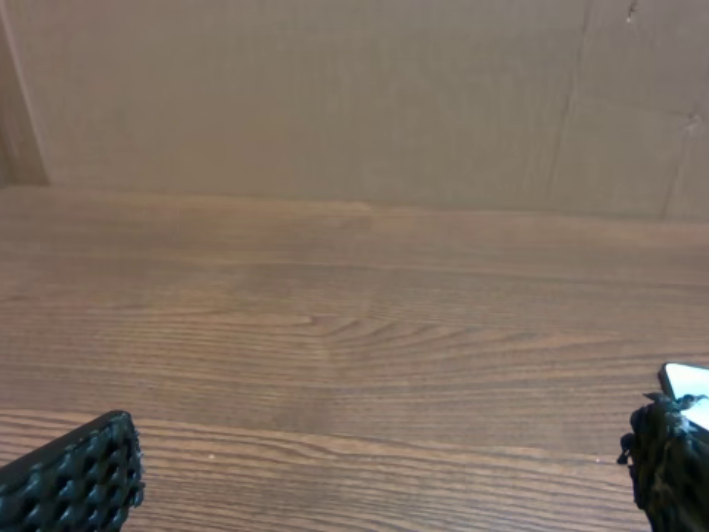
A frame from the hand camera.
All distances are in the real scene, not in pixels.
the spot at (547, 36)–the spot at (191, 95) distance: 16.4 inches
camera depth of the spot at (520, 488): 10.6 inches
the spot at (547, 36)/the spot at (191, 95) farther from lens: the spot at (191, 95)
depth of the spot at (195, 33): 21.9 inches
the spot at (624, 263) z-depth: 19.1 inches
